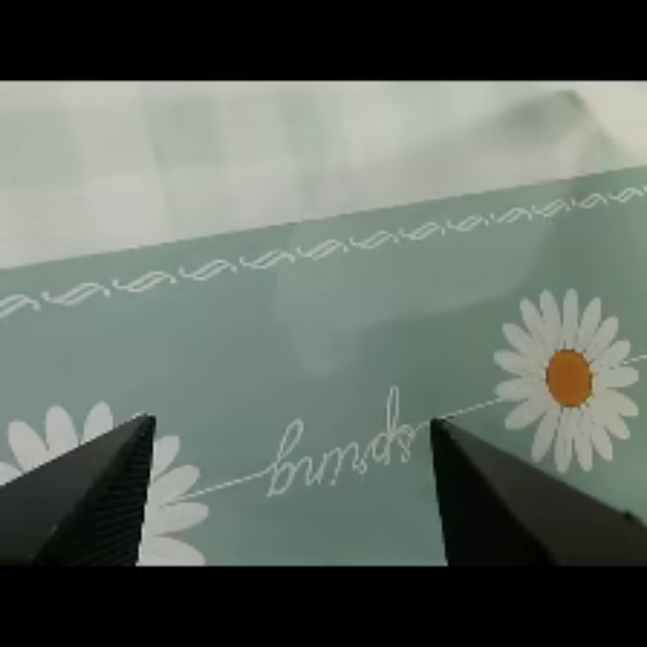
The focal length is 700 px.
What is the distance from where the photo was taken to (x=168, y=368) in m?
0.360

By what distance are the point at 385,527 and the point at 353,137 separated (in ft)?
0.755

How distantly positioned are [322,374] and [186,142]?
148mm

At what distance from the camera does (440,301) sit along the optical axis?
427 mm

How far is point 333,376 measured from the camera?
394mm

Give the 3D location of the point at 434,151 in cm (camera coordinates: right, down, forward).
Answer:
(8.4, -11.6, 43.8)

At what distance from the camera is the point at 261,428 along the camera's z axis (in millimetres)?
375

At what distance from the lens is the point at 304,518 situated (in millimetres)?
378

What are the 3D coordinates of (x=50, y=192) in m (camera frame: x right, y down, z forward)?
(-0.126, -0.072, 0.348)

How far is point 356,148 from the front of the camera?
0.417 meters

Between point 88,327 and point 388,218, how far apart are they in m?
0.188

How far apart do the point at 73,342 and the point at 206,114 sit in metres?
0.145

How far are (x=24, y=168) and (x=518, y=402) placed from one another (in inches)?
12.50

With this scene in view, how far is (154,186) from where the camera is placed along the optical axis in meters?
0.368

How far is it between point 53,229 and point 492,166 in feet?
0.909

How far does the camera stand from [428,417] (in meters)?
0.415

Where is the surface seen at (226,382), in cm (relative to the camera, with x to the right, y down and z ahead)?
(-4.0, 2.6, 37.1)

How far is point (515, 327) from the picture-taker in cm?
44.7
